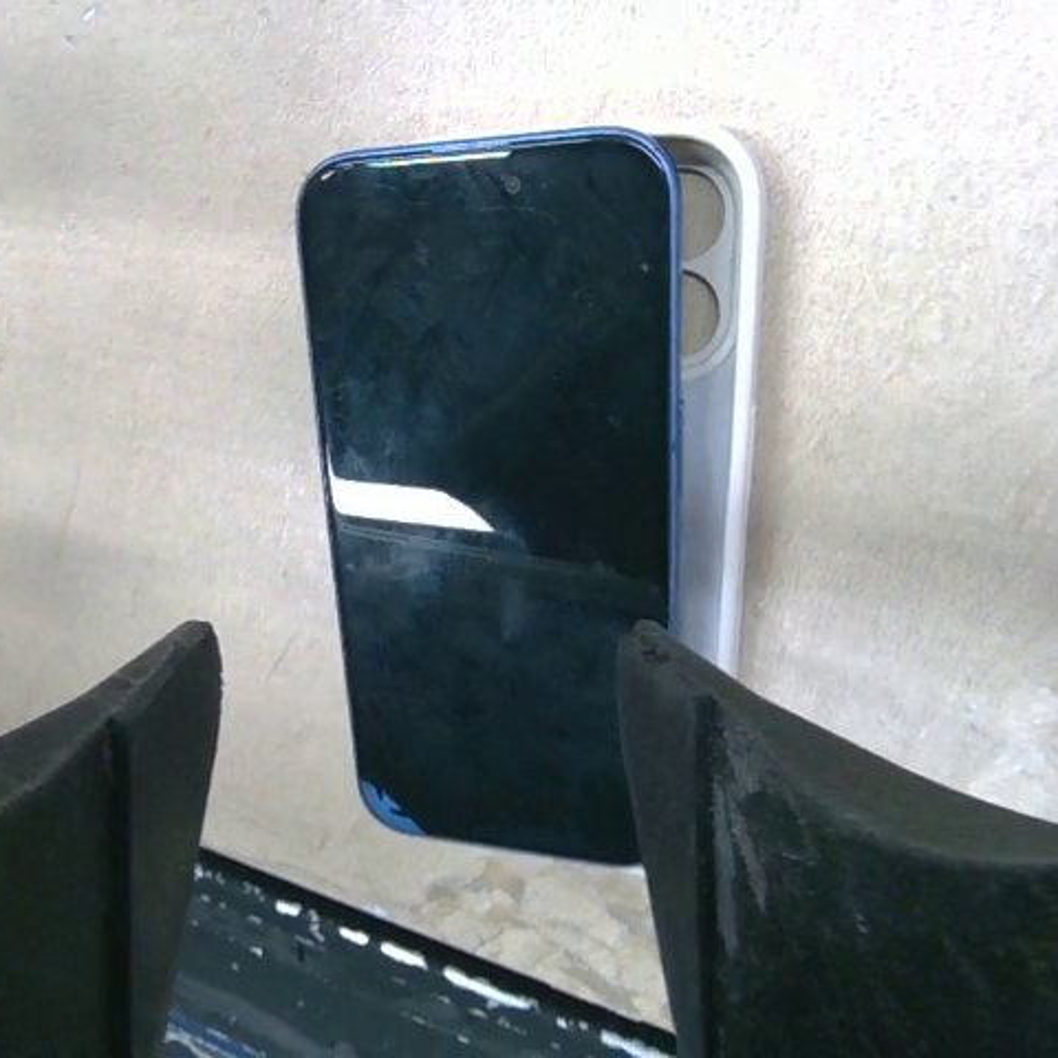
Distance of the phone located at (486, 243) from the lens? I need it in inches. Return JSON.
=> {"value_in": 6.7}
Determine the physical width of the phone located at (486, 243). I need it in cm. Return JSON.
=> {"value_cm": 7.0}
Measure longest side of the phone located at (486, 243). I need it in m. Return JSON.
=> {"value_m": 0.143}
